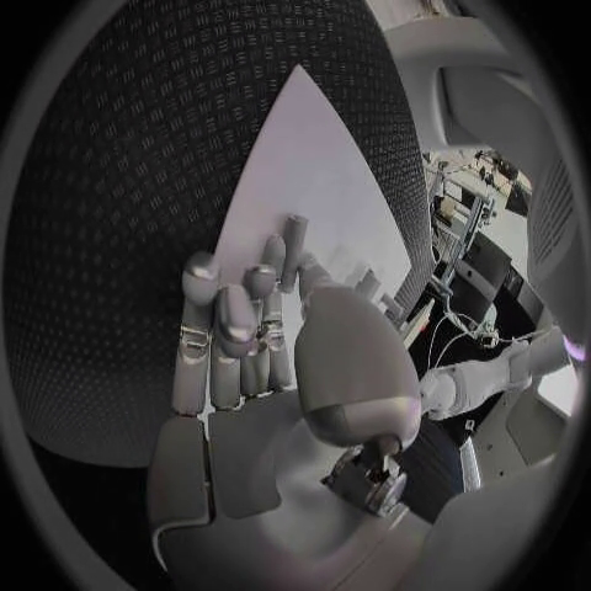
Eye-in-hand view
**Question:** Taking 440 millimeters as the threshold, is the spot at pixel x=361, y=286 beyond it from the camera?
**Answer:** No

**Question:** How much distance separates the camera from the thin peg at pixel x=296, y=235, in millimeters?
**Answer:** 115 millimeters

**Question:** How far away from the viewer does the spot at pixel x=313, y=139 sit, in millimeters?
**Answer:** 93 millimeters

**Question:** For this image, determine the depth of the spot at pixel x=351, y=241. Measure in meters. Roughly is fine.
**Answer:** 0.16 meters

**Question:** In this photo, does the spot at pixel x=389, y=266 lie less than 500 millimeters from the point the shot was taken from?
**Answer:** Yes

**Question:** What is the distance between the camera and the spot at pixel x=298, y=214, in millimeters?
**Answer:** 118 millimeters

